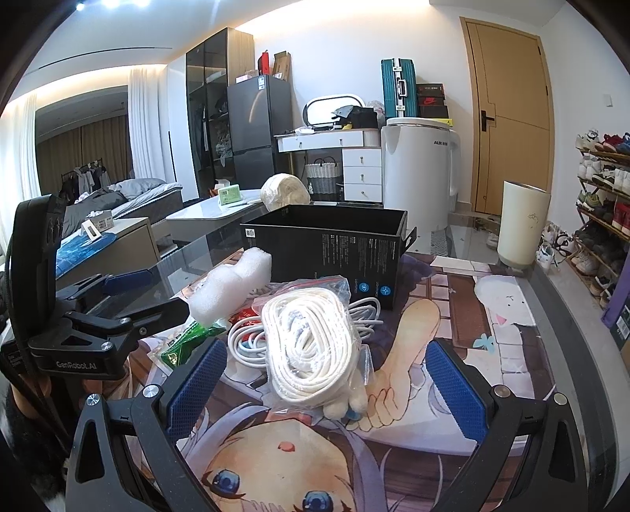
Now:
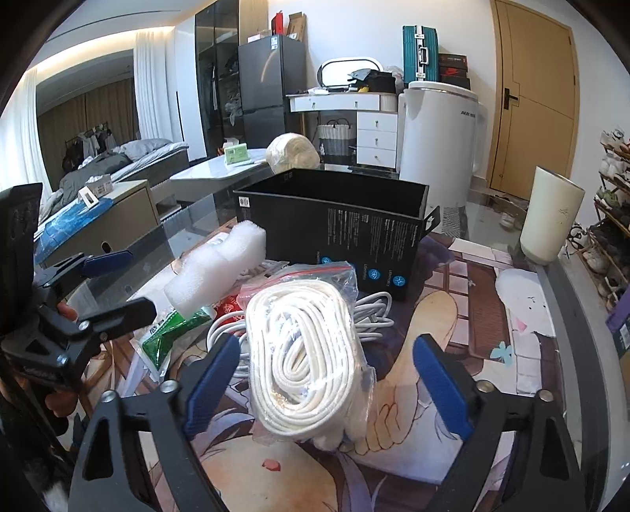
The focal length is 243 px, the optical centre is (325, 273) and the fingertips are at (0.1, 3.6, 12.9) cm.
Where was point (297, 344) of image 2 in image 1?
[306, 332]
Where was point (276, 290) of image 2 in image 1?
[285, 296]
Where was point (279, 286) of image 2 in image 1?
[287, 294]
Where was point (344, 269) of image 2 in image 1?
[339, 279]
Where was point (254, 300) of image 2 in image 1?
[268, 304]
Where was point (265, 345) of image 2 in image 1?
[280, 334]
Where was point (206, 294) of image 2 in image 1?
[223, 307]
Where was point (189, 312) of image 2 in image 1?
[208, 323]
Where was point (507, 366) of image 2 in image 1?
[490, 353]
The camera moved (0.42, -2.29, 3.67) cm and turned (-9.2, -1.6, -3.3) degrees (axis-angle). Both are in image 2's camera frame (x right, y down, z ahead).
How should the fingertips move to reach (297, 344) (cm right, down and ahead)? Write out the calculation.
Match in image 1: (306, 332)
Lens distortion: small
With the camera's turn undone = (306, 332) rotated by (9.2, 1.6, 3.3) degrees = (311, 291)
Disparity in y = 291 - 344 = -53 px
Pixels from centre = 291 - 273 = 18 px
Depth = (focal length * move down - pixels from centre * move ahead) / disparity = (243 * (-2.29) - 18 * 3.67) / (-53) = (-556.47 - 66.06) / (-53) = -622.53 / (-53) = 11.7 cm
Right of the camera ~ -1.4 cm
Down from the camera ~ 3.6 cm
From the fingertips = (right, down, depth) - fingertips = (-1.4, 3.6, 11.7) - (0.1, 3.6, 12.9) = (-1.5, 0.0, -1.2) cm
If I closed now, would that point be between the fingertips? yes
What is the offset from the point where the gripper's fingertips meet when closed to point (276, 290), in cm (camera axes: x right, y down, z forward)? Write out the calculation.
Match in image 1: (285, 296)
Lens distortion: small
With the camera's turn undone = (285, 296) rotated by (9.2, 1.6, 3.3) degrees = (292, 255)
Disparity in y = 255 - 290 = -35 px
Pixels from centre = 255 - 273 = -18 px
Depth = (focal length * move down - pixels from centre * move ahead) / disparity = (243 * (-2.29) - (-18) * 3.67) / (-35) = (-556.47 - (-66.06)) / (-35) = -490.41 / (-35) = 14.0 cm
Right of the camera = (x - centre x) * depth / focal length = (276 - 325) * 14.0 / 243 = -2.8 cm
Down from the camera = (y - centre y) * depth / focal length = (290 - 273) * 14.0 / 243 = 1.0 cm
From the fingertips = (right, down, depth) - fingertips = (-2.8, 1.0, 14.0) - (0.1, 3.6, 12.9) = (-2.9, -2.6, 1.1) cm
If I closed now, would that point be between the fingertips? no
